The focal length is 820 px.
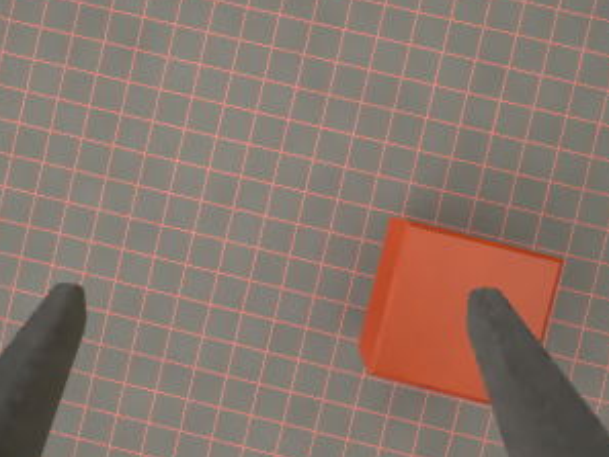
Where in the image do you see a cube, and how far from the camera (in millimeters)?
[435, 304], 199 millimeters

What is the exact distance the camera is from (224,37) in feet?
0.77

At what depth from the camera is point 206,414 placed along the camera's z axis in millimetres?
239

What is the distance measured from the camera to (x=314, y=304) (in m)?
0.24

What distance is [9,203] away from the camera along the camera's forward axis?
236 mm

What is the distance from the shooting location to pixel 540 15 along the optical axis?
9.24 inches

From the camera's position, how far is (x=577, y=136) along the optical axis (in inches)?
9.29

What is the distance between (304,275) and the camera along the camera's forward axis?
0.24 m

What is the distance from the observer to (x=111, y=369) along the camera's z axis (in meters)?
0.24
